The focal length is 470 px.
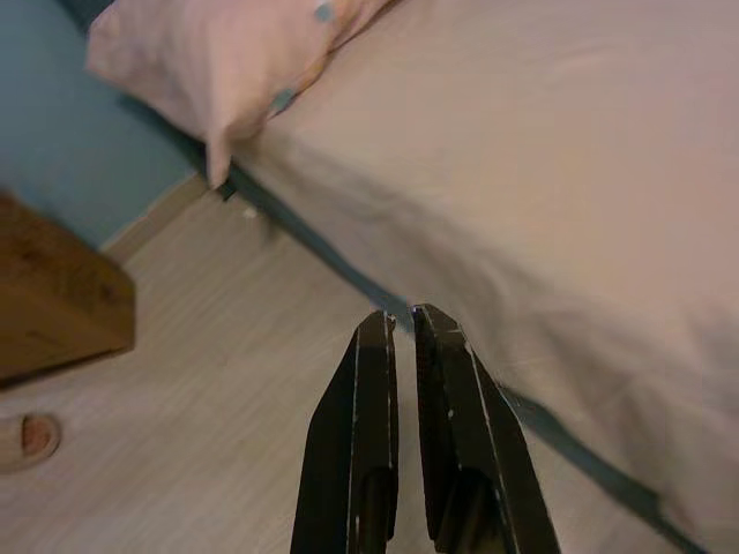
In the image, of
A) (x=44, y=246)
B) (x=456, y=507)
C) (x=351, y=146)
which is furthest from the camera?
(x=44, y=246)

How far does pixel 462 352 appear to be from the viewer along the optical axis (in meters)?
0.084

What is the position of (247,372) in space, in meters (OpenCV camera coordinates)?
(-0.247, 0.193, 0.923)

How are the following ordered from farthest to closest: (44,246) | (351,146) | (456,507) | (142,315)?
(142,315) > (44,246) > (351,146) > (456,507)

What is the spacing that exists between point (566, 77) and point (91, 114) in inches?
33.26

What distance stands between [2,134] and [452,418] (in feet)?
3.421

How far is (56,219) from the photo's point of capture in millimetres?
956

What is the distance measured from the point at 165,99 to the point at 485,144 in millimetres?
553

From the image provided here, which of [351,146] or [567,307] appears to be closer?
[567,307]

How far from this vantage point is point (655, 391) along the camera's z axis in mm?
383

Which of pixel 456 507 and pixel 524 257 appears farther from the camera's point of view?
pixel 524 257

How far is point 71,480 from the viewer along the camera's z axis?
2.944 feet

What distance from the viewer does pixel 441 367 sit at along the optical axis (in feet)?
0.264

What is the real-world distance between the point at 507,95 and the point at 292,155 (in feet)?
0.945

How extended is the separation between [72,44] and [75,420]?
724 millimetres

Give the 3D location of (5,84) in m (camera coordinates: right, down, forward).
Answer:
(-0.628, -0.324, 0.798)

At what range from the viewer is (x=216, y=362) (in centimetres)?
94.6

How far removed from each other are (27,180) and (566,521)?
3.651 feet

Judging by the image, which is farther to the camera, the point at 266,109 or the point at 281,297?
the point at 281,297

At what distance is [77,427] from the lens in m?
0.944

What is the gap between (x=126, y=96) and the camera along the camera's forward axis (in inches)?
35.92

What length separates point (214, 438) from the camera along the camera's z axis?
2.885 feet

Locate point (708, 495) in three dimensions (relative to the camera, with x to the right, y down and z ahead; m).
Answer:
(0.297, 0.196, 0.411)
